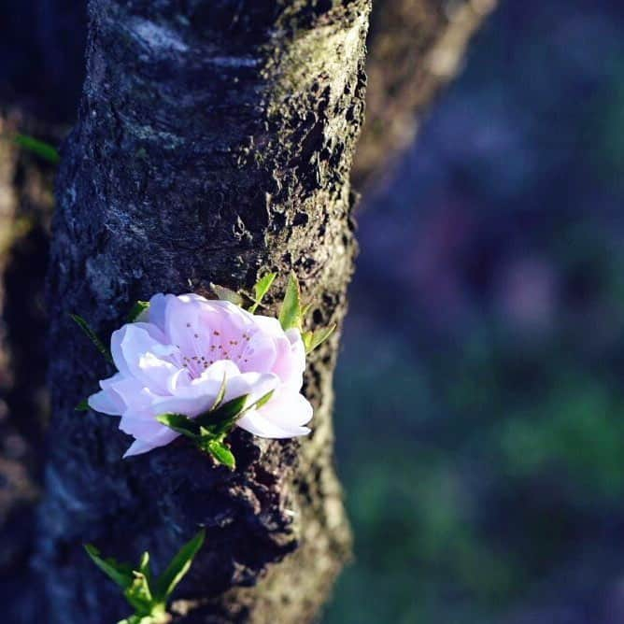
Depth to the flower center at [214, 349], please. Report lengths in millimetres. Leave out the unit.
232
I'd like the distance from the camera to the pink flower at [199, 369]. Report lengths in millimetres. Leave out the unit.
235
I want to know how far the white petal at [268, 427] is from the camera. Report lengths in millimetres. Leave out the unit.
225
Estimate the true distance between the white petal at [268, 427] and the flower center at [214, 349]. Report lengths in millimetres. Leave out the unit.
19
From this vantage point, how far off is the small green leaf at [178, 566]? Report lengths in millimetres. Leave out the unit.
255
